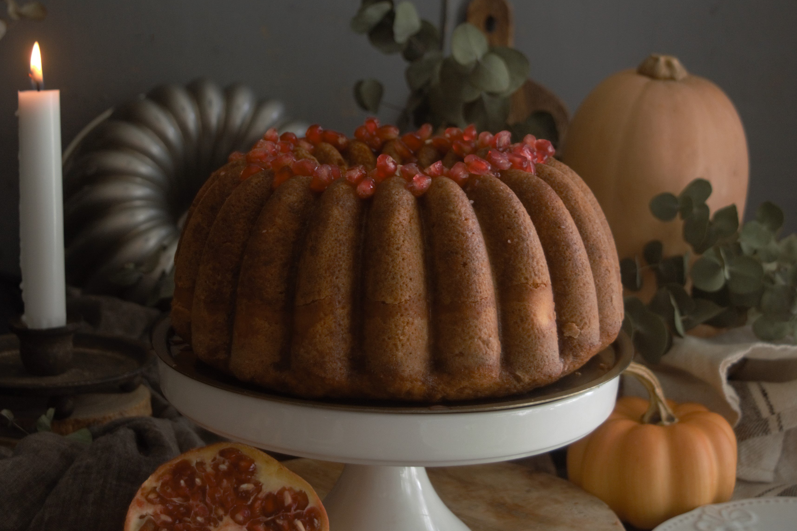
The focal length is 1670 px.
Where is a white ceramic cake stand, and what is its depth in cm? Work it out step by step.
Position in the image: (392, 457)
Edge pixels: (165, 394), (593, 427)
Apparent span = sqrt((593 - 165)^2 + (427 - 394)^2) = 429 px
Real span ≈ 21.3 cm
Depth = focal length * real span / apparent span = 1670 * 21.3 / 429 = 82.9 cm
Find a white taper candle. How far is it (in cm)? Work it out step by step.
Position in the image: (40, 205)
Edge pixels: (37, 43), (45, 328)
Apparent span = sqrt((45 - 37)^2 + (328 - 43)^2) = 285 px
Real span ≈ 16.4 cm
Depth = focal length * real span / apparent span = 1670 * 16.4 / 285 = 96.1 cm
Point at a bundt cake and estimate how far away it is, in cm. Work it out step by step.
Position in the image: (394, 265)
Edge pixels: (176, 265), (617, 269)
Apparent span = sqrt((617 - 176)^2 + (269 - 265)^2) = 441 px
Real span ≈ 21.9 cm
Depth = focal length * real span / apparent span = 1670 * 21.9 / 441 = 82.9 cm
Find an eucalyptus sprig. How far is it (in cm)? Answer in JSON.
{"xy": [736, 278], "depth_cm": 111.3}
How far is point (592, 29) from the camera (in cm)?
141.6
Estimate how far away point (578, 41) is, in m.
1.41
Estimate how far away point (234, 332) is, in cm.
83.2
